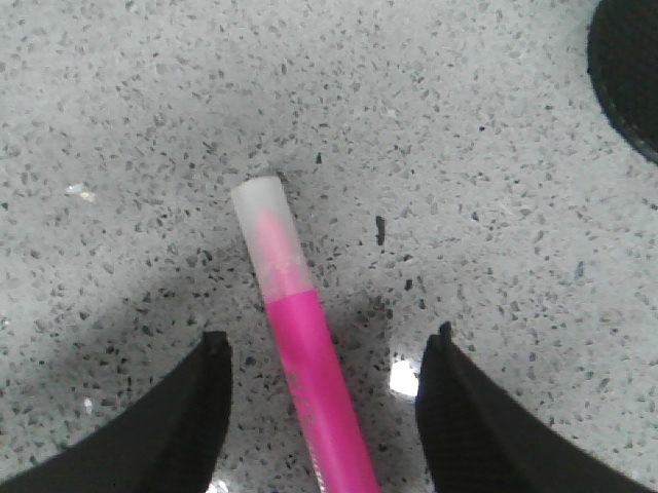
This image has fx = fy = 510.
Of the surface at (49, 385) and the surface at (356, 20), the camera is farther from the surface at (356, 20).
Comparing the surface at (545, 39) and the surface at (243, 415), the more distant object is the surface at (545, 39).
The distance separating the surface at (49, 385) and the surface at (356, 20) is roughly 14.6 centimeters.
